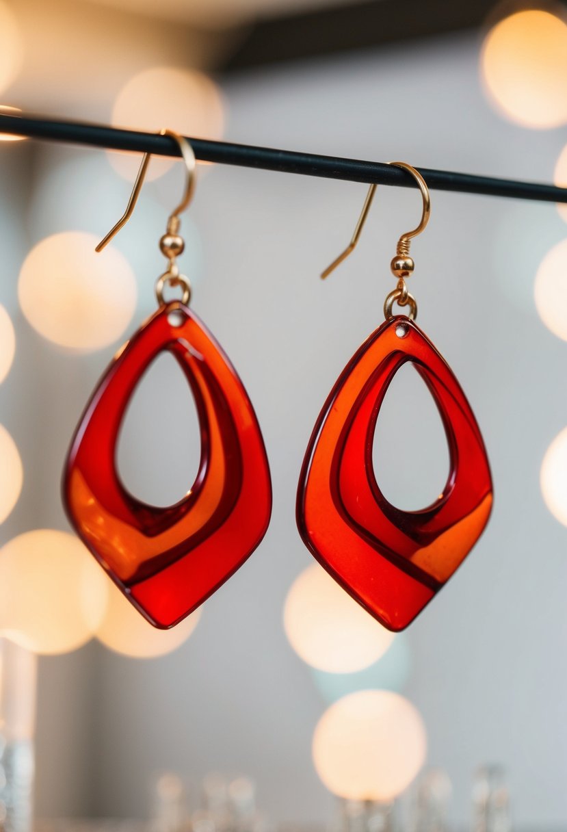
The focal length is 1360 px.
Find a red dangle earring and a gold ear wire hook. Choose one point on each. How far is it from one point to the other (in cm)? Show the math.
Red dangle earring: at (223, 477), depth ≈ 18.3 cm
Gold ear wire hook: at (141, 181), depth ≈ 18.0 cm
Gap across the image ≈ 4.1 cm
Depth gap = 18.3 − 18.0 = 0.3 cm
Total distance = √(gap across the image² + depth gap²) = √(4.1² + 0.3²) = 4.1 cm
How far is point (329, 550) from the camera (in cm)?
18.7
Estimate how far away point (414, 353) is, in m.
0.193
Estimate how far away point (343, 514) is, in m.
0.187
